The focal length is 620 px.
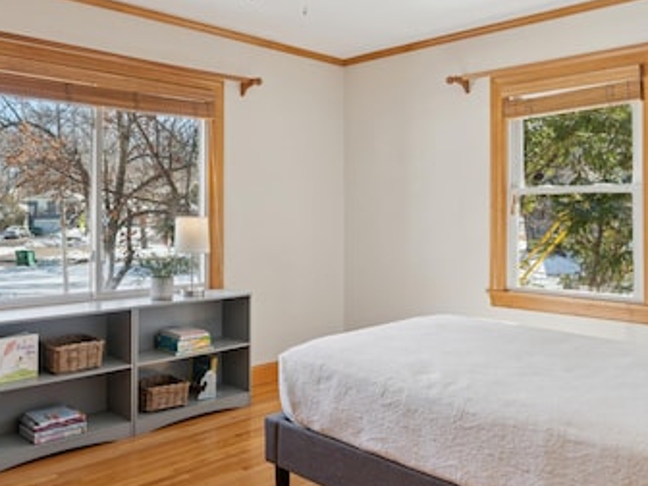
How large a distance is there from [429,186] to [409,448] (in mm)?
2627

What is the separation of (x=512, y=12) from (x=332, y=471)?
2.99 metres

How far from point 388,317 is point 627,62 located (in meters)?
2.26

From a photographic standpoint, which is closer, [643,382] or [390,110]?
[643,382]

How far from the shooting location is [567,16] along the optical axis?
3.99 meters

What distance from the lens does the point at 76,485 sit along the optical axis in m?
2.78

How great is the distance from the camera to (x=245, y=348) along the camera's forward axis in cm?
405

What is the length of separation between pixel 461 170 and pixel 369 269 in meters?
1.05

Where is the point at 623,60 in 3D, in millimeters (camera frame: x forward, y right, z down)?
(3818, 1662, -1040)

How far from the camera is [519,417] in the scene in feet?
6.87

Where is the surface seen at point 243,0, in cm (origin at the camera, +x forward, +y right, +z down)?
(361, -48, -144)

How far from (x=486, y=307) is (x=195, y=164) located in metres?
2.16

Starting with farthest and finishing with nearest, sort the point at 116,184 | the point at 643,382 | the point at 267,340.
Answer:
the point at 267,340
the point at 116,184
the point at 643,382

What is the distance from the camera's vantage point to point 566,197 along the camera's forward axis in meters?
4.17

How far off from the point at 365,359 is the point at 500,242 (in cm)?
203

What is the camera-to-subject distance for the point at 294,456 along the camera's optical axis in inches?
105

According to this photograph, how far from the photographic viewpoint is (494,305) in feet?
14.2

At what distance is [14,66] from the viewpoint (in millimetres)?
3069

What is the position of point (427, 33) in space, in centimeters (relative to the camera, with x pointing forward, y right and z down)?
(442, 69, -145)

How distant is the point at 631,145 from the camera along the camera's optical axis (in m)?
3.91

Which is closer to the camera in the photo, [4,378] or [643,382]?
[643,382]

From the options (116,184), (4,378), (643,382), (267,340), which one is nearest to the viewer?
(643,382)

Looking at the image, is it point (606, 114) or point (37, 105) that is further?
point (606, 114)
